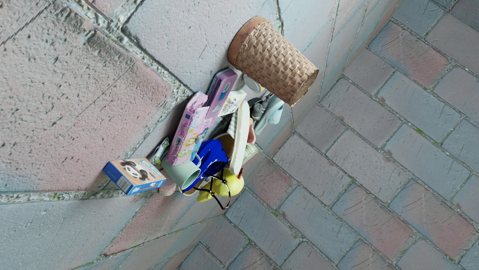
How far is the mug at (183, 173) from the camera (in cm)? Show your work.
Endpoints: (163, 169), (200, 169)
Physical span ≈ 11.4 cm
Span in the image = 200 − 163 = 37 px
Focal length ≈ 340 px
Distance = focal length × physical span ÷ span in the image = 340 × 11.4 ÷ 37 = 104.8 cm
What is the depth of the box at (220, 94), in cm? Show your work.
Endpoints: (230, 68), (205, 119)
Physical span ≈ 16.4 cm
Span in the image = √((230 − 205)² + (119 − 68)²) = 57 px
Distance = focal length × physical span ÷ span in the image = 340 × 16.4 ÷ 57 = 97.8 cm
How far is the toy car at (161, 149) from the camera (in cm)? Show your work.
Endpoints: (167, 137), (154, 165)
Physical span ≈ 8.7 cm
Span in the image = √((167 − 154)² + (165 − 137)²) = 31 px
Distance = focal length × physical span ÷ span in the image = 340 × 8.7 ÷ 31 = 95.4 cm
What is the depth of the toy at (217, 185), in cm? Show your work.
Endpoints: (199, 192), (244, 183)
Physical span ≈ 17.2 cm
Span in the image = √((244 − 199)² + (192 − 183)²) = 46 px
Distance = focal length × physical span ÷ span in the image = 340 × 17.2 ÷ 46 = 127.1 cm
